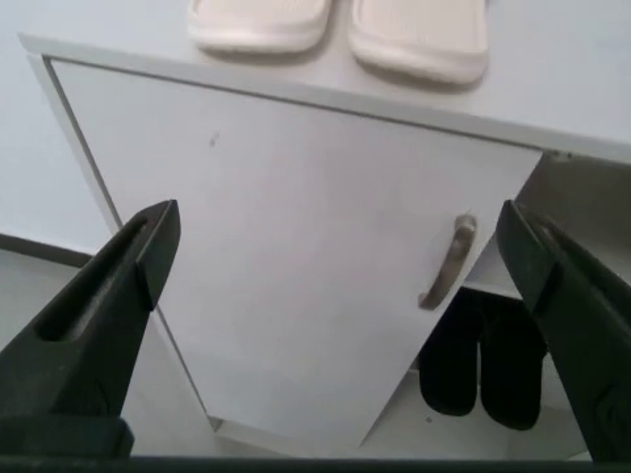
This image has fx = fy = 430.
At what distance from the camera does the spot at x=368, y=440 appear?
The depth is 26.7 inches.
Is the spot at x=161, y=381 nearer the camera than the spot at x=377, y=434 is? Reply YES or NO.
NO
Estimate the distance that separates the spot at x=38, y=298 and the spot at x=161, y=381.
roughly 13.2 inches
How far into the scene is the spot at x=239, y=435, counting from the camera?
Roughly 31.2 inches.
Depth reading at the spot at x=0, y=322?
It's about 35.6 inches away.
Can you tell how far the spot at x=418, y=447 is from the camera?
26.2 inches from the camera.
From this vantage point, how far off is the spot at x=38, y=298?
Depth: 36.3 inches.
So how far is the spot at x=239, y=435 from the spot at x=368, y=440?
About 10.1 inches.
